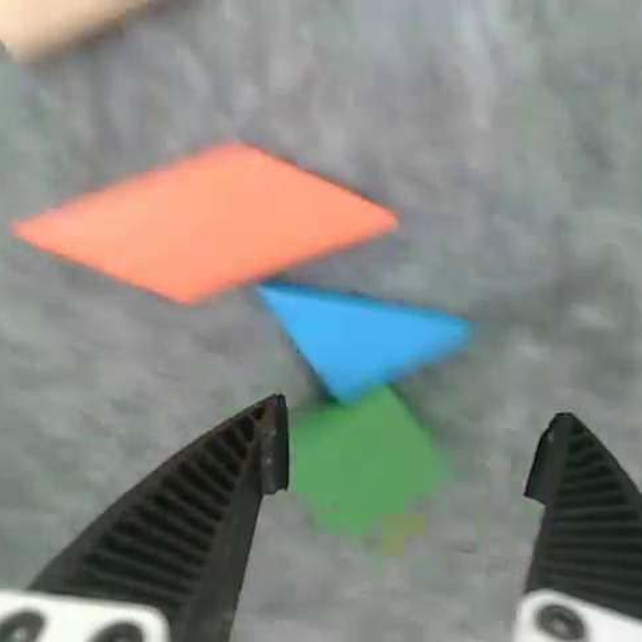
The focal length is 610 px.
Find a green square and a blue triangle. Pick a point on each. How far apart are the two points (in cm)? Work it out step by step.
Green square: at (367, 463), depth ≈ 15.5 cm
Blue triangle: at (367, 343), depth ≈ 14.4 cm
Offset in the image plane ≈ 3.1 cm
Depth offset = 15.5 − 14.4 = 1.1 cm
Distance = √(offset in the image plane² + depth offset²) = √(3.1² + 1.1²) = 3.3 cm
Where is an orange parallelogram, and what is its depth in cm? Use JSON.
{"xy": [205, 221], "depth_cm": 12.8}
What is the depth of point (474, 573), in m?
0.188
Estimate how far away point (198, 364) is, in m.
0.147
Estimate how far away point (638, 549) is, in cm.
8.7
